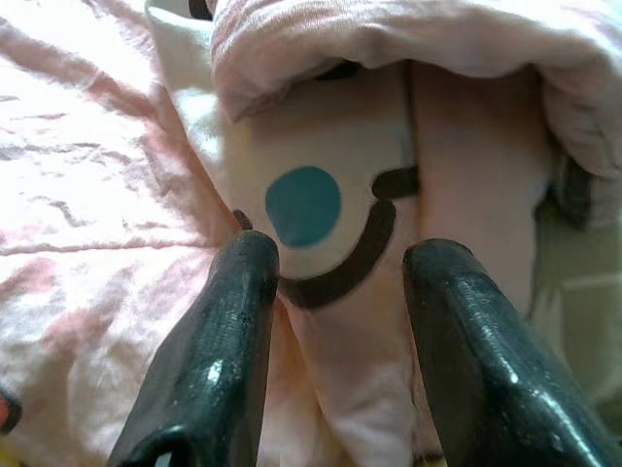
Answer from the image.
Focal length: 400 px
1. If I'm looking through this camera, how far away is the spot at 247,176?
About 132 mm.
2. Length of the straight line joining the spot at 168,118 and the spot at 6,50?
About 119 mm.
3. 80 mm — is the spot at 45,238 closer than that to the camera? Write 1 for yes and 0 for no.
0
